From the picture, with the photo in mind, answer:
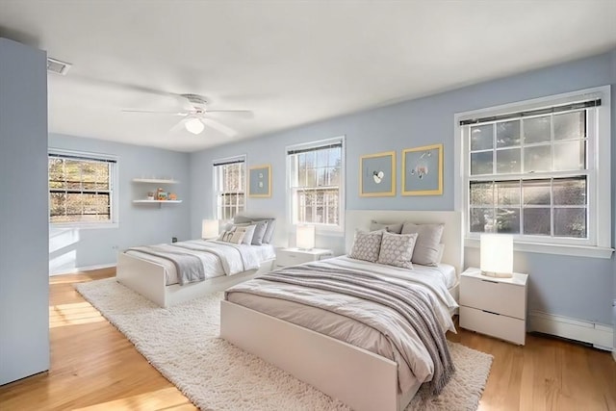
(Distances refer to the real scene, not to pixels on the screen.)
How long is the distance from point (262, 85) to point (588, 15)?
258 centimetres

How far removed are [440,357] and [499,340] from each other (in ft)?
3.79

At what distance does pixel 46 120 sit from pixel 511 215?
4.12 m

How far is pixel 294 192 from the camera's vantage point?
16.2ft

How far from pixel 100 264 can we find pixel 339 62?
18.4 ft

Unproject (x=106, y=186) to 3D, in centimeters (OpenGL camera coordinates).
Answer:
(-387, 37, -577)

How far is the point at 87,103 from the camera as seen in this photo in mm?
3586

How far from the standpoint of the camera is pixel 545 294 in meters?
2.78

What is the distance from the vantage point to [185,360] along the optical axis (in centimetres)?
233

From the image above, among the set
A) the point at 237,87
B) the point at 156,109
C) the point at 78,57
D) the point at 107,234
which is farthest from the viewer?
the point at 107,234

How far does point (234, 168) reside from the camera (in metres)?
6.07

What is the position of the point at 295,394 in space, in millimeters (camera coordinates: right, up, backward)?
(-83, -1199, -1913)

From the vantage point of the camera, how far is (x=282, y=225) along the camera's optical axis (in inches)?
198

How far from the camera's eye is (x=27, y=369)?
212cm

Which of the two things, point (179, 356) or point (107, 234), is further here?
point (107, 234)

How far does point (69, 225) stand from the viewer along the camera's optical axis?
5.29m

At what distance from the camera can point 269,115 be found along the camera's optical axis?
412cm

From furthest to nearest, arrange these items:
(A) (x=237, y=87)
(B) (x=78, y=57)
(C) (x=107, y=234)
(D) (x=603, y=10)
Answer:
(C) (x=107, y=234)
(A) (x=237, y=87)
(B) (x=78, y=57)
(D) (x=603, y=10)

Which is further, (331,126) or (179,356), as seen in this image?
(331,126)

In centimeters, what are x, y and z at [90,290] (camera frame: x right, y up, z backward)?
(-298, -116, -413)

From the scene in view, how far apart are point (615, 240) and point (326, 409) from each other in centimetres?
264

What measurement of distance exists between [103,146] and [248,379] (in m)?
5.43
